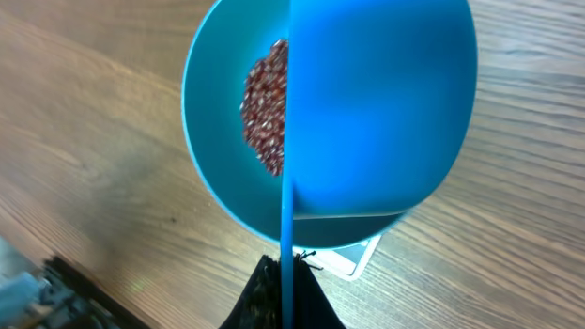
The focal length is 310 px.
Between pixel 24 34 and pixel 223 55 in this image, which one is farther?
pixel 24 34

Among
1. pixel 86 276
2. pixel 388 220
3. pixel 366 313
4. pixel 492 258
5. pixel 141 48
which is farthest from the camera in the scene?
pixel 86 276

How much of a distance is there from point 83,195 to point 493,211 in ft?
1.720

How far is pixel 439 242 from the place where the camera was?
0.849 ft

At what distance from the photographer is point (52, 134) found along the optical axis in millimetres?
459

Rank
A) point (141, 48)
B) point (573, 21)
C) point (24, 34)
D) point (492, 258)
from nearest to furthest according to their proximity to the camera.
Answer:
point (573, 21) → point (492, 258) → point (141, 48) → point (24, 34)

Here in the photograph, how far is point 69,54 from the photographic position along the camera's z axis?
1.319 feet

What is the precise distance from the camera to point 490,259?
0.245 metres

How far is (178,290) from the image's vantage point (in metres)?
0.412

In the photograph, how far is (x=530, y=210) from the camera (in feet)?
0.743

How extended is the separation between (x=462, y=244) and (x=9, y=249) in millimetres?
799

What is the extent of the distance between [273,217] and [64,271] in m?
0.494

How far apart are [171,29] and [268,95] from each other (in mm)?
173

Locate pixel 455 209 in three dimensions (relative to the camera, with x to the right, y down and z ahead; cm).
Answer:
(13.3, 3.6, 24.8)

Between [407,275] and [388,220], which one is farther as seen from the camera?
[407,275]

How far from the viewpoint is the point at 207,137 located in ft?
0.739

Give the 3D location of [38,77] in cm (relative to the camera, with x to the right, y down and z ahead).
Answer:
(-37.4, -12.8, 44.2)

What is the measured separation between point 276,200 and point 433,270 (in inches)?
6.03

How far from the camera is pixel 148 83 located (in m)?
0.354

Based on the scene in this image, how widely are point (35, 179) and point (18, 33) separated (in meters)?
0.229

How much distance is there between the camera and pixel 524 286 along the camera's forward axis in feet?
0.784

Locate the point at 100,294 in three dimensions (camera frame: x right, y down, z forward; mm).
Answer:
(-309, 210, 486)
